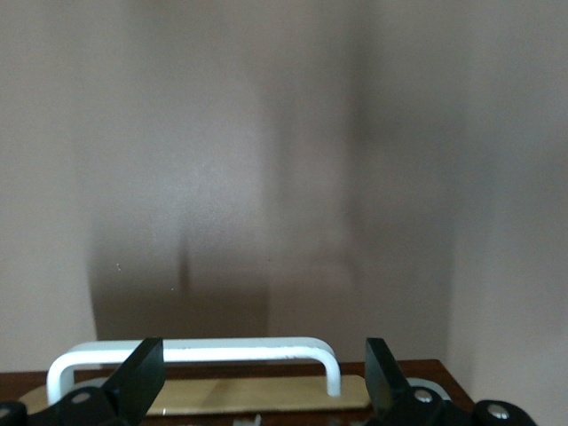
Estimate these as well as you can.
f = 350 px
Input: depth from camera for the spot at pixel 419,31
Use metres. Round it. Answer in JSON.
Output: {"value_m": 0.30}
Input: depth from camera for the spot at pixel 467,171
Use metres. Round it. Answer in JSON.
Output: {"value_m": 0.32}
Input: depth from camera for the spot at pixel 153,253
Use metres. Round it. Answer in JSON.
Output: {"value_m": 0.33}
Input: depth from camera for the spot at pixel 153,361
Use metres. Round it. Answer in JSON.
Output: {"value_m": 0.14}
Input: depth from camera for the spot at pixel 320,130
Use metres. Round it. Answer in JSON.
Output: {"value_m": 0.31}
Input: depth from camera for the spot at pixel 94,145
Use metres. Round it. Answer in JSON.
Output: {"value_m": 0.31}
